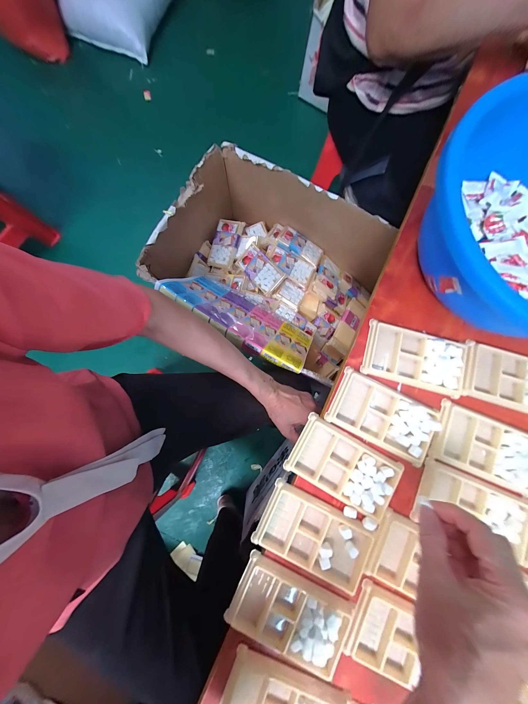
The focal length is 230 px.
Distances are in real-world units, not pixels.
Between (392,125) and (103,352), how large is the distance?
0.967 metres

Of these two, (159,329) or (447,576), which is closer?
(447,576)

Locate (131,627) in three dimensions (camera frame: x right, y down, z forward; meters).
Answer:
(-0.223, 0.465, 0.386)

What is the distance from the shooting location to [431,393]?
1.044 feet

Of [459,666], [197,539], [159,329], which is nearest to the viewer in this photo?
[459,666]

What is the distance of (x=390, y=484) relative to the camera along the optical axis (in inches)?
11.30

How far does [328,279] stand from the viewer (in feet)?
2.077

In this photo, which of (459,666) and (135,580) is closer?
(459,666)

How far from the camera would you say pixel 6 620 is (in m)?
0.156

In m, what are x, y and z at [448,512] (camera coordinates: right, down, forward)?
(0.177, 0.153, 0.219)

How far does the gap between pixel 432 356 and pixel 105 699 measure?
1074mm

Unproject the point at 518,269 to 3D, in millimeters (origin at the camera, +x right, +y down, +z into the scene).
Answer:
(364, -118, 328)

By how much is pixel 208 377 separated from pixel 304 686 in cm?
41.2

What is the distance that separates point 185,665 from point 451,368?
622 millimetres

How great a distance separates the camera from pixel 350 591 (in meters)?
0.269

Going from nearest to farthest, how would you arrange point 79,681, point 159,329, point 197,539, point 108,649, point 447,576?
point 447,576
point 159,329
point 108,649
point 79,681
point 197,539

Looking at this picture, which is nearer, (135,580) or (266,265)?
(135,580)

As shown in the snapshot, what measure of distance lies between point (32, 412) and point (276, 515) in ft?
0.919

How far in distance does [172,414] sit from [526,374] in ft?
1.837

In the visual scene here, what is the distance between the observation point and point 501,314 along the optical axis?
29.1 cm

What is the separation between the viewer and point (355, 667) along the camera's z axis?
0.259 m

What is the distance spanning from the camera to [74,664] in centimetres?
57.5

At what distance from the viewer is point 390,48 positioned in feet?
1.139
